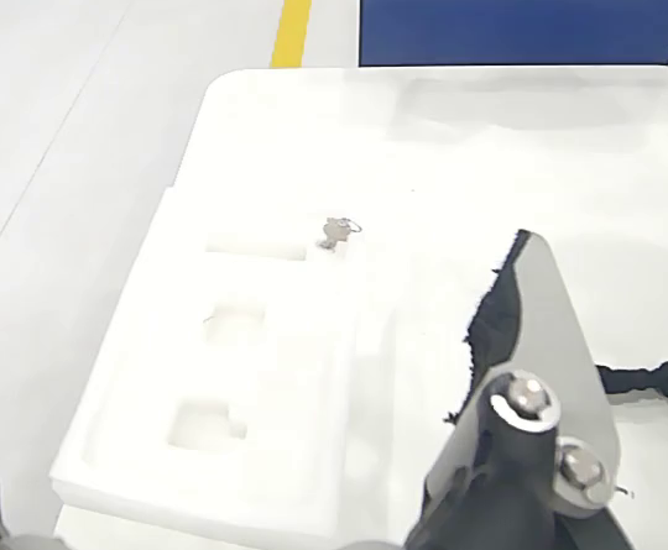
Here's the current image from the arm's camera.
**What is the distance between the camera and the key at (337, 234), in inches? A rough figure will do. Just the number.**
22

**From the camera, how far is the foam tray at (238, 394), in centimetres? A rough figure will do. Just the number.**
46

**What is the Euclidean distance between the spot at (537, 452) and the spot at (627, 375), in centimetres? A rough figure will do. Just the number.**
46

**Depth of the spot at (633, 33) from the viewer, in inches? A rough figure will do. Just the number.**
32

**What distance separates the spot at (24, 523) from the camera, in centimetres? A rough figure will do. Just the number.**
99

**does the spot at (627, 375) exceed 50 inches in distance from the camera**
No.

